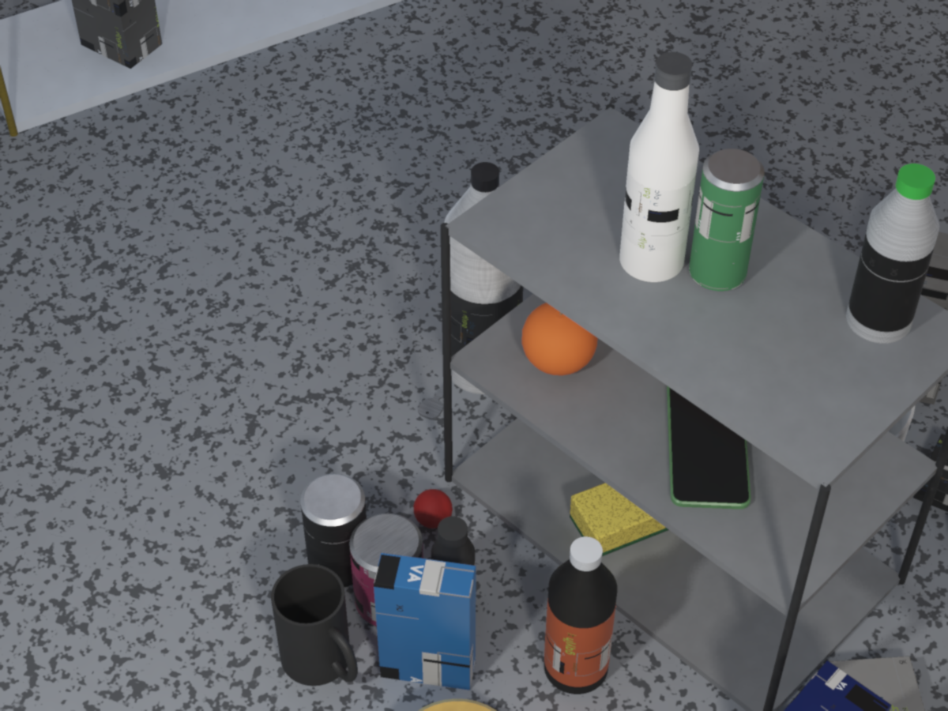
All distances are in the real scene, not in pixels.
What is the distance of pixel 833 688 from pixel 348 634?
50.2 centimetres

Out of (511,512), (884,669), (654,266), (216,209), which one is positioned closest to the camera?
(654,266)

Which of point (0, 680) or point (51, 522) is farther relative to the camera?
point (51, 522)

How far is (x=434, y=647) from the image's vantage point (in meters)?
1.70

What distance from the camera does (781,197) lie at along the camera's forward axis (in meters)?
2.23

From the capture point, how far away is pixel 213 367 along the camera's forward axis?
80.04 inches

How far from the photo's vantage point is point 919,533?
1764 mm

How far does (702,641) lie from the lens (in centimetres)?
177.6

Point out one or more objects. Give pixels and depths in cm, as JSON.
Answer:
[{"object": "box", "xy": [426, 620], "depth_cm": 166.2}, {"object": "ball", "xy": [432, 507], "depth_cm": 185.1}]

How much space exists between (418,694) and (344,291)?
570mm

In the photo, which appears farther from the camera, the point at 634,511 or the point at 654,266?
the point at 634,511

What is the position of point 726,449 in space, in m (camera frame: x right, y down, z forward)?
(0.247, 0.093, 1.686)

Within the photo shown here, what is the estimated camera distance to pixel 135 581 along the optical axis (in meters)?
1.83

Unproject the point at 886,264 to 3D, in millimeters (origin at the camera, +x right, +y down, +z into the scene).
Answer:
(350, -77, 1460)

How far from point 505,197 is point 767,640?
0.54 metres

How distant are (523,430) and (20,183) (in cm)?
77.0

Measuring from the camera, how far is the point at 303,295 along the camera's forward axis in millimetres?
2111

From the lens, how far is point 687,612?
1.80 metres
